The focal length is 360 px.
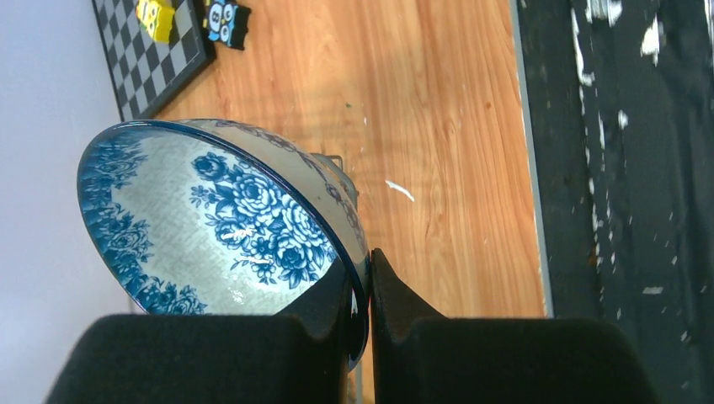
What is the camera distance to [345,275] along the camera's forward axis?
0.344 ft

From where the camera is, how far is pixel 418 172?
0.308m

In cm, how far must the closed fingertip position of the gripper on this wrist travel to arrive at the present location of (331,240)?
4.5

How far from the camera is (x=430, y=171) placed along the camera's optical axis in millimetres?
300

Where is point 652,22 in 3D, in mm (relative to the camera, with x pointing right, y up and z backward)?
(160, 102, -199)

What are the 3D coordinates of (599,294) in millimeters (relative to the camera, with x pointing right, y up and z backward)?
(155, -58, -237)

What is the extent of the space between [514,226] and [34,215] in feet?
2.327

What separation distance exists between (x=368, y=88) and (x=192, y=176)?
0.211 m

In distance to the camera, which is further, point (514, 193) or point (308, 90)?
point (308, 90)

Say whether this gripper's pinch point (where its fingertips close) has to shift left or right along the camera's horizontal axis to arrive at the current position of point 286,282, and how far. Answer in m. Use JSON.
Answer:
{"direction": "left", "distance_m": 0.036}

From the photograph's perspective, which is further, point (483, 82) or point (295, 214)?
point (483, 82)

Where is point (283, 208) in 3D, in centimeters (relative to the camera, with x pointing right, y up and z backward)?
(-3.6, -0.1, -16.3)

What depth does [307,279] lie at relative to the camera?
171 millimetres

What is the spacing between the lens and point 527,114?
0.248 meters

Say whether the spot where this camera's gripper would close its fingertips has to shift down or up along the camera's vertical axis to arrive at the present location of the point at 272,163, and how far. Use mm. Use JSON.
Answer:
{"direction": "up", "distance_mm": 31}

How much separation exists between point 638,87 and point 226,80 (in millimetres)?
433

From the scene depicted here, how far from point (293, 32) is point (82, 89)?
0.499m

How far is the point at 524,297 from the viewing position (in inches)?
10.54

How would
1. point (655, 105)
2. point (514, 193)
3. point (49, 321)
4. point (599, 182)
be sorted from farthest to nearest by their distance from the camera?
point (49, 321)
point (514, 193)
point (599, 182)
point (655, 105)

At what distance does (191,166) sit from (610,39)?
0.240 m

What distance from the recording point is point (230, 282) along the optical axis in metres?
0.175

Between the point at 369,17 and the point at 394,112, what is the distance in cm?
8.7

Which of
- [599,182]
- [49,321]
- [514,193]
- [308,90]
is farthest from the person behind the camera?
[49,321]

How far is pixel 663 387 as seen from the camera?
0.726 ft

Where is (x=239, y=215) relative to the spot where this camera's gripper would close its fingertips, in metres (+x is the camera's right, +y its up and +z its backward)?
(-0.057, 0.014, -0.019)

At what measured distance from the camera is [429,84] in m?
0.290

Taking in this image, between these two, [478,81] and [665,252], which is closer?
[665,252]
